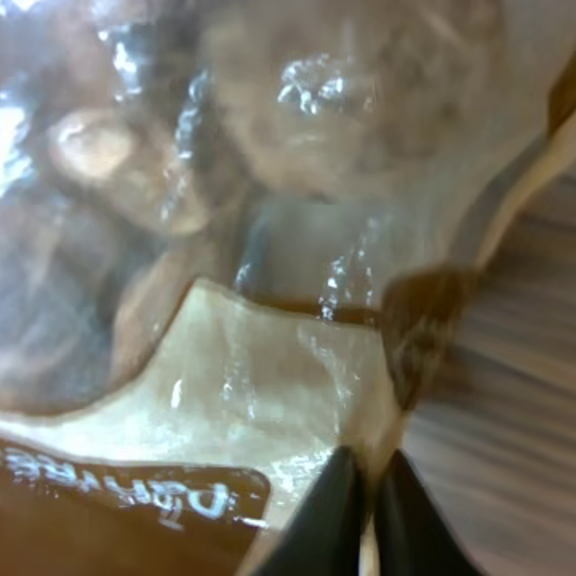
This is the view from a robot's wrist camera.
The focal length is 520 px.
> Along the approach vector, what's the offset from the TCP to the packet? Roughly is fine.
Around 0.04 metres.
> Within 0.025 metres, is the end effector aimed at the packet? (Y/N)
N.
